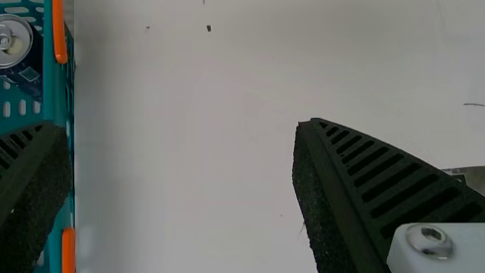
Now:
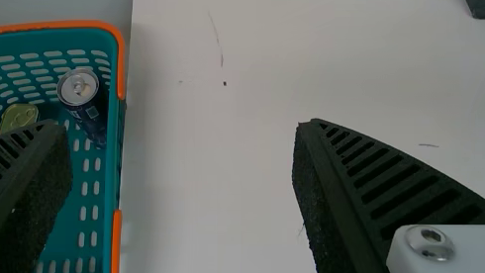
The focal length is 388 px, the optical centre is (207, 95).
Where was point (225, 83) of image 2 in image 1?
[208, 28]
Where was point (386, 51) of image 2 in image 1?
out of view
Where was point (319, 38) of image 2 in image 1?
out of view
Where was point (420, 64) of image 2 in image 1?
out of view
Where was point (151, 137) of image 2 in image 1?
[112, 108]
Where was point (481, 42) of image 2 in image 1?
out of view
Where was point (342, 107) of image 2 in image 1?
[365, 56]
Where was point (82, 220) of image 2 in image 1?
hidden
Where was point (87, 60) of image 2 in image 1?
out of view
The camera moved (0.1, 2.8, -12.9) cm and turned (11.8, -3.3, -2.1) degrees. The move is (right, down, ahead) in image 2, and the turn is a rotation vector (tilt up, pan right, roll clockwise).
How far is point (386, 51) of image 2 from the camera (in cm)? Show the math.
Same point in image 1: out of view, so can't triangulate
Depth by eye ~ 51.7 cm
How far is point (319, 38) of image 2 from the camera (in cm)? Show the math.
Same point in image 1: out of view, so can't triangulate
Depth by eye ~ 53.0 cm
